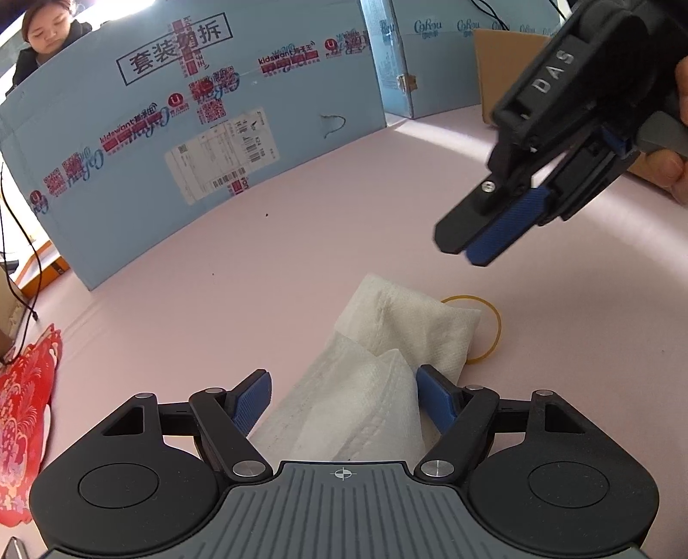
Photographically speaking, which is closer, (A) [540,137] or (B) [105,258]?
(A) [540,137]

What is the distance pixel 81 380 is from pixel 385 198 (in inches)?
13.17

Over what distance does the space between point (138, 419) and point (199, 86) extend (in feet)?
1.125

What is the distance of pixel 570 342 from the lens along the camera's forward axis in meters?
0.148

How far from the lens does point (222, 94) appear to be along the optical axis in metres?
0.288

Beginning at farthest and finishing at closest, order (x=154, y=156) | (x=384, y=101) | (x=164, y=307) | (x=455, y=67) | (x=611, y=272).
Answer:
(x=384, y=101) > (x=455, y=67) > (x=154, y=156) > (x=164, y=307) > (x=611, y=272)

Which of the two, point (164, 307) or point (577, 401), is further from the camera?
point (164, 307)

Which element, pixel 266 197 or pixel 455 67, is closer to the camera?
pixel 266 197

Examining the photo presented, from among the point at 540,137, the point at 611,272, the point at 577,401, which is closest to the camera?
the point at 540,137

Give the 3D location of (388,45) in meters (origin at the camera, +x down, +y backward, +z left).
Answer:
(-0.369, -0.359, -0.065)

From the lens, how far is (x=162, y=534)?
37 mm

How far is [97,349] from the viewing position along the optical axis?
23.9cm

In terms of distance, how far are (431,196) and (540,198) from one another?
0.488 ft

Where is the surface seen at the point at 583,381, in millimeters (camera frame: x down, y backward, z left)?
(44, -131, -126)

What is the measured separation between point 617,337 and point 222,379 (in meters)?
0.247

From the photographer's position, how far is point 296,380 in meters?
0.175

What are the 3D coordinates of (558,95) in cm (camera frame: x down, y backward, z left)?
(-6.4, -6.9, -6.7)

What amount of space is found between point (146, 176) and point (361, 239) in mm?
257

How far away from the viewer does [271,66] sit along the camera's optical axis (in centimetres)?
29.5

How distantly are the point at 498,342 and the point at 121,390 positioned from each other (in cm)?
26.6

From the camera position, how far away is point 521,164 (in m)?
0.102

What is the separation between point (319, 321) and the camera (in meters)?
0.204

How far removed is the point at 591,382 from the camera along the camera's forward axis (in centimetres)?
12.9
